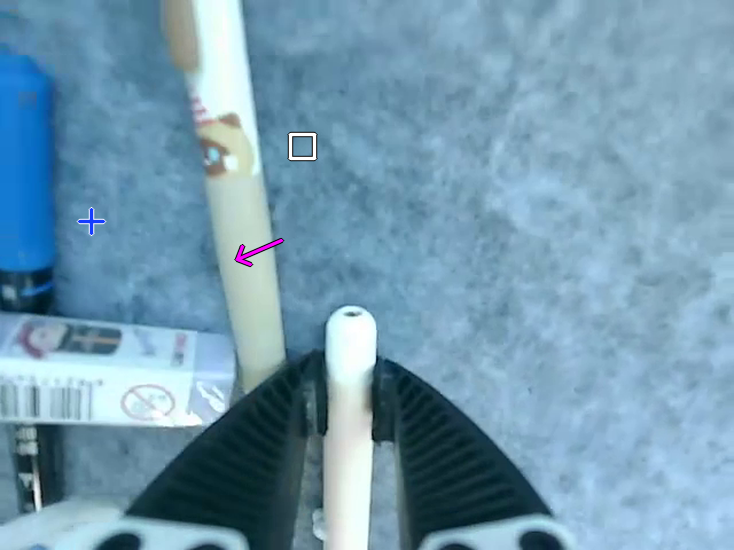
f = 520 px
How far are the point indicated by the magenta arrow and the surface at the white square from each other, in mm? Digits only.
26
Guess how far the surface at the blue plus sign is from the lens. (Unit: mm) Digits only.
108
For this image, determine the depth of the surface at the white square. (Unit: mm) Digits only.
99
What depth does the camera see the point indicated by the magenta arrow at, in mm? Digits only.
104
